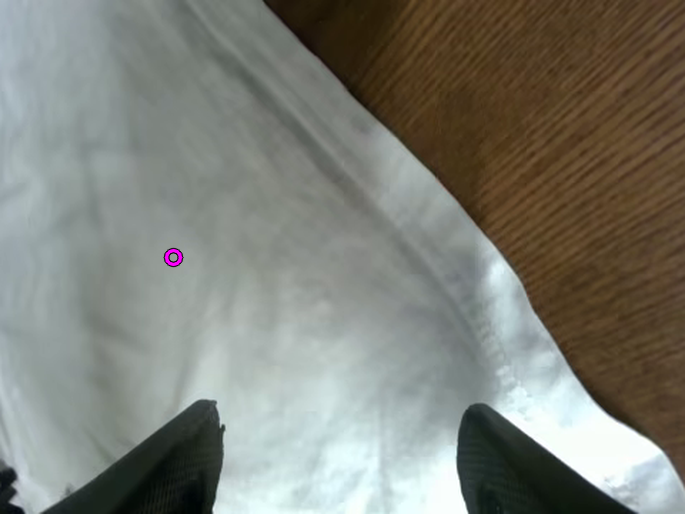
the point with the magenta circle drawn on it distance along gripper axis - 12.5 cm
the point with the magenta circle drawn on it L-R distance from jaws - left: 7.9 cm
